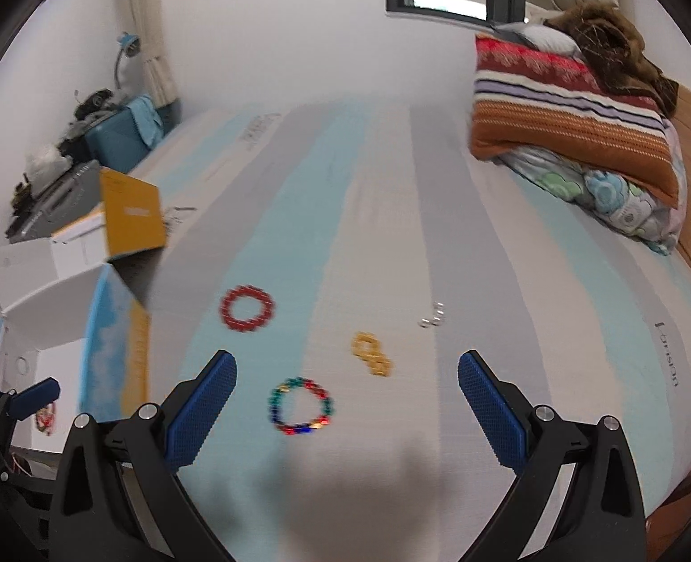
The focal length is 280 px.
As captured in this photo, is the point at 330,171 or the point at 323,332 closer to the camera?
the point at 323,332

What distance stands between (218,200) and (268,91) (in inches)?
28.82

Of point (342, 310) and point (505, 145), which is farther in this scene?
point (505, 145)

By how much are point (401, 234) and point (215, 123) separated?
93.1 cm

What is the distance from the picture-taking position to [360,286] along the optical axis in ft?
1.227

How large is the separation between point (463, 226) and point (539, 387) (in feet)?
1.032

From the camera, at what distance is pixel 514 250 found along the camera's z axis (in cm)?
42.4

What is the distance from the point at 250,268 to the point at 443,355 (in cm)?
30.0

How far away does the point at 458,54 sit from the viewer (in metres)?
0.728

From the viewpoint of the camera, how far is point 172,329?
327mm

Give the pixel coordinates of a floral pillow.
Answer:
[576, 119]

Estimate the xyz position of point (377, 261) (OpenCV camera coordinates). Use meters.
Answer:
(0.048, -0.029, 0.409)

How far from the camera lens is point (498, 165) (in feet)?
2.200

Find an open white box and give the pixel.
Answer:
[43,291]

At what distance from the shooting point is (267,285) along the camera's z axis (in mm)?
382

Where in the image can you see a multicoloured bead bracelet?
[301,405]

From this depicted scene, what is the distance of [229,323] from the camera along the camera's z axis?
1.101 ft

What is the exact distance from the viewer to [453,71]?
79.0cm

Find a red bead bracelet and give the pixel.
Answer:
(247, 307)

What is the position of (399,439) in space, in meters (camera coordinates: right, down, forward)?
(0.053, 0.157, 0.238)

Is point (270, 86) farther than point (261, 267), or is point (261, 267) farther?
point (270, 86)
